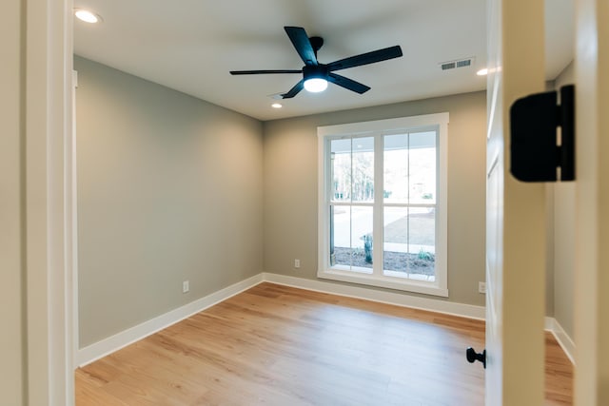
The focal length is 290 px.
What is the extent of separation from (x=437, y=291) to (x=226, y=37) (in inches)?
135

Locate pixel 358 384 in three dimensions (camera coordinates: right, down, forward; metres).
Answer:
(0.40, 1.35, 2.12)

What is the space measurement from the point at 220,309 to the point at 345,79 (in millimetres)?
2929

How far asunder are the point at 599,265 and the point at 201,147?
3.65m

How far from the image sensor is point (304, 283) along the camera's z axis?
4285 millimetres

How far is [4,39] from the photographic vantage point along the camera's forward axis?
459mm

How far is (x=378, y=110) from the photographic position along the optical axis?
3756 millimetres

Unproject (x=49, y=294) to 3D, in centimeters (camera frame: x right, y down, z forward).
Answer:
(-48, 17, 53)

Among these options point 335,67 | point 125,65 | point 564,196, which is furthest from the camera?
point 125,65

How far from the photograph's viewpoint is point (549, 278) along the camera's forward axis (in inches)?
107

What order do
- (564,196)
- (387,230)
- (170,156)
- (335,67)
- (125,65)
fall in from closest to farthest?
1. (564,196)
2. (335,67)
3. (125,65)
4. (170,156)
5. (387,230)

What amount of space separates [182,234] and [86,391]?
5.17 feet

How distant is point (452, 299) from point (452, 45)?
2691 millimetres

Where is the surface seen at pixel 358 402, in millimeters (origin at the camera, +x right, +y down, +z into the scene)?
(364, 1354, 1938)

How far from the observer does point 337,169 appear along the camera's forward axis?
421 centimetres

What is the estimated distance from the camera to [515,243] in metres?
0.35

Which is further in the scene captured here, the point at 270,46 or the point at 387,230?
the point at 387,230

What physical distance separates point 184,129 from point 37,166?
300 cm

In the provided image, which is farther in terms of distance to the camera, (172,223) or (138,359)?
(172,223)

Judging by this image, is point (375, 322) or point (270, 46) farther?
point (375, 322)

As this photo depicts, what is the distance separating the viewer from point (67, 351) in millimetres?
581

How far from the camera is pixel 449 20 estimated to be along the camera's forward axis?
1.92 meters

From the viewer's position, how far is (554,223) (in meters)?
2.37
